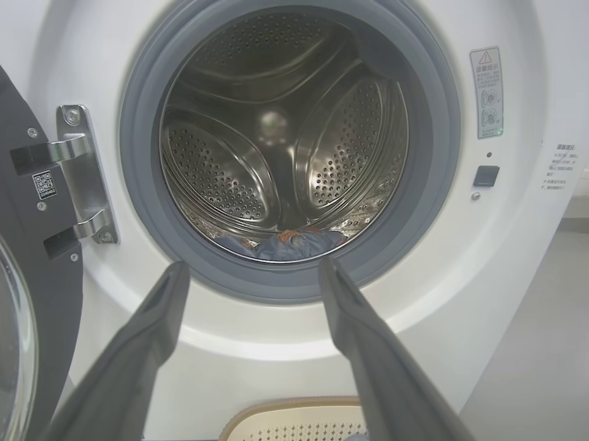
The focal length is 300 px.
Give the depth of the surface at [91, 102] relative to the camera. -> About 10.1 in.
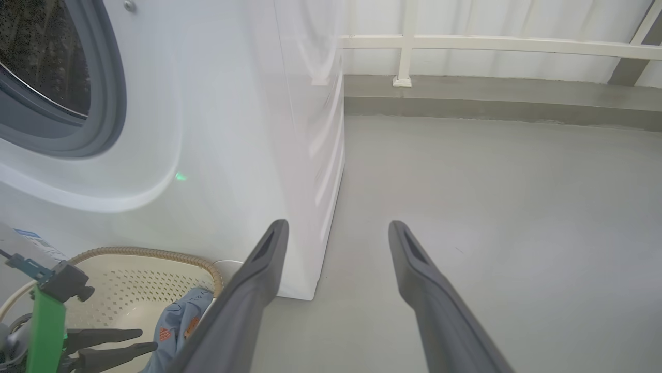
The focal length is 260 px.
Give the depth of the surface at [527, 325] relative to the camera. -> About 16.5 in.
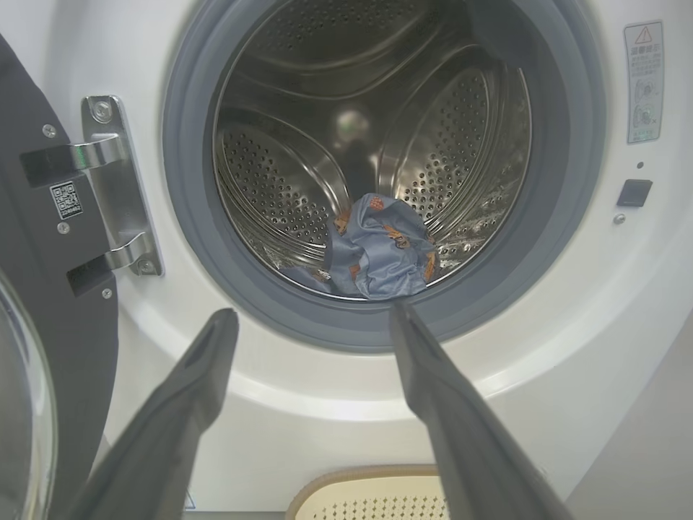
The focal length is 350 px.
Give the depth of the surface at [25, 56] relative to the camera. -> About 8.1 in.
